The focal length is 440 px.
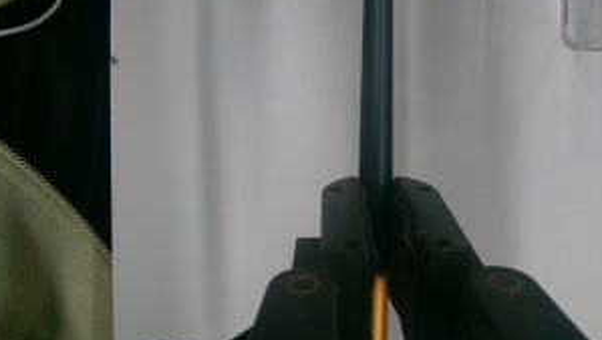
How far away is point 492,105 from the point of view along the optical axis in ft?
0.681

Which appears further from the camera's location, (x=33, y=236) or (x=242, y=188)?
(x=33, y=236)

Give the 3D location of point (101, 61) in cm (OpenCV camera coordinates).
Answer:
(-10.5, -5.7, 24.2)

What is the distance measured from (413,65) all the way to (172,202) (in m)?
0.128

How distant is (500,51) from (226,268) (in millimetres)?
167

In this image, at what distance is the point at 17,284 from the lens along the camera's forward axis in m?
0.225

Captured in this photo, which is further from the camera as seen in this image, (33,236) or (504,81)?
(33,236)

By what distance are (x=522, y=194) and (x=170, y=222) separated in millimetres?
169

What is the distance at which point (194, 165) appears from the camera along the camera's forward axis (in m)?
0.200

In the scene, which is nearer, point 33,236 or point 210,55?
point 210,55

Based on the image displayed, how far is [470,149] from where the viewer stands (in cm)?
20.7

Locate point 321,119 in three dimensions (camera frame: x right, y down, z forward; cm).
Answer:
(1.0, -2.3, 20.3)

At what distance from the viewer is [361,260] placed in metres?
0.070

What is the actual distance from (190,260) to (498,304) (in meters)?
0.161

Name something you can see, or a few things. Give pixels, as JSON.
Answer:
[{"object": "dark blue handle", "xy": [377, 75]}, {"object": "gold ferrule", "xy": [375, 336]}]

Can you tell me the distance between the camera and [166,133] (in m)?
0.199

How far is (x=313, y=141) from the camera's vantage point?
0.203 m

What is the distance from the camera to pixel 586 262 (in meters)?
0.211
